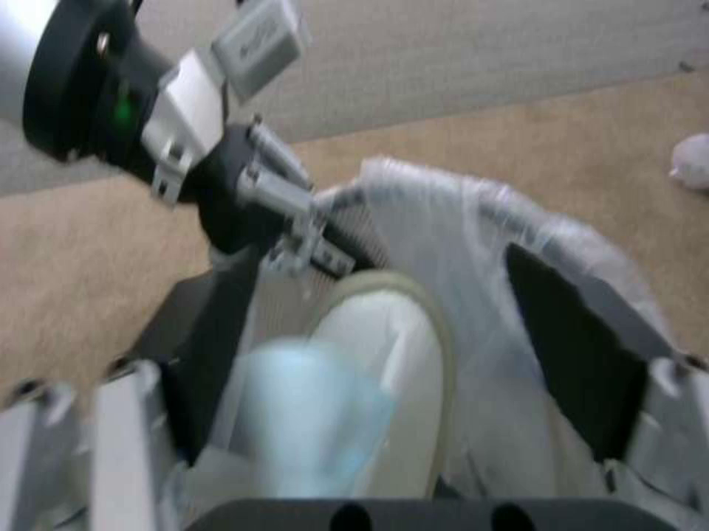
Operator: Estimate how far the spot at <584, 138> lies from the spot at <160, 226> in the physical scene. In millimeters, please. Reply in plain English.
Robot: The Euclidean distance from the spot at <160, 226> to the spot at <584, 138> measures 1009 mm.
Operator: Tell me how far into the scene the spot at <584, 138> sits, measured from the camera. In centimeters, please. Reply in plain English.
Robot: From the viewpoint of this photo, the spot at <584, 138> is 85.8 cm away.
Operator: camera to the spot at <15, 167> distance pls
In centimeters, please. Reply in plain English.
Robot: The estimated depth of the spot at <15, 167> from the camera is 89.3 cm.
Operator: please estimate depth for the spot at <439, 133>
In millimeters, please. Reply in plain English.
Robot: In camera coordinates, the spot at <439, 133> has a depth of 925 mm.
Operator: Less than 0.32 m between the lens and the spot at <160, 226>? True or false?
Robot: false
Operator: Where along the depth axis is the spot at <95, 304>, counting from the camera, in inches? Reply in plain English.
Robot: Looking through the camera, the spot at <95, 304> is about 26.2 in away.
